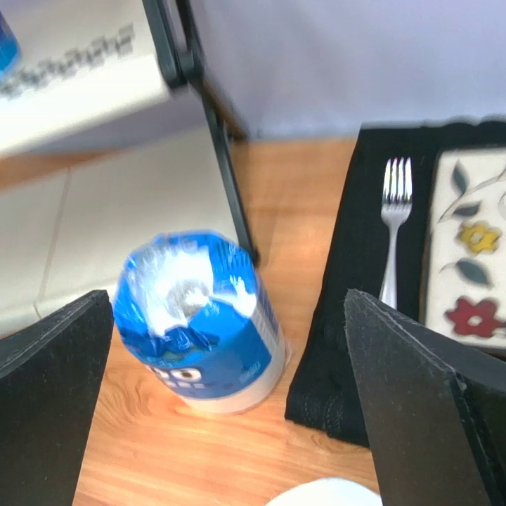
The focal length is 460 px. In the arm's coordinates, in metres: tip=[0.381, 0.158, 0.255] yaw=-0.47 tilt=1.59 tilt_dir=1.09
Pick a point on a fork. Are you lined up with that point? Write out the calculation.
Fork: at (393, 211)
Spot straight below the gripper: (328, 477)
Offset right in the picture ≈ 0.096 m
Offset up in the picture ≈ 0.231 m
Picture right, in the arm's axes = (cos(yaw), sin(yaw)) = (cos(-0.47), sin(-0.47)) = (0.892, -0.453)
Picture up, in the arm's axes = (-sin(yaw), cos(yaw)) = (0.453, 0.892)
Move = offset right · picture right + offset up · picture up = 0.096 · (0.892, -0.453) + 0.231 · (0.453, 0.892) = (0.190, 0.163) m
New position = tip + move = (0.381, 0.158) + (0.190, 0.163) = (0.571, 0.321) m
Length of the move = √(0.190² + 0.163²) = 0.250 m
Lined up (within 0.02 m)? 0.250 ≥ 0.02, so no
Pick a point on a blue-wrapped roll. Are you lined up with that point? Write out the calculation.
Blue-wrapped roll: at (202, 316)
Spot straight below the gripper: (328, 477)
Offset right in the picture ≈ -0.057 m
Offset up in the picture ≈ 0.079 m
Picture right, in the arm's axes = (cos(yaw), sin(yaw)) = (cos(-0.47), sin(-0.47)) = (0.892, -0.453)
Picture up, in the arm's axes = (-sin(yaw), cos(yaw)) = (0.453, 0.892)
Move = offset right · picture right + offset up · picture up = -0.057 · (0.892, -0.453) + 0.079 · (0.453, 0.892) = (-0.015, 0.096) m
New position = tip + move = (0.381, 0.158) + (-0.015, 0.096) = (0.366, 0.254) m
Length of the move = √((-0.015)² + 0.096²) = 0.097 m
Lined up (within 0.02 m)? 0.097 ≥ 0.02, so no
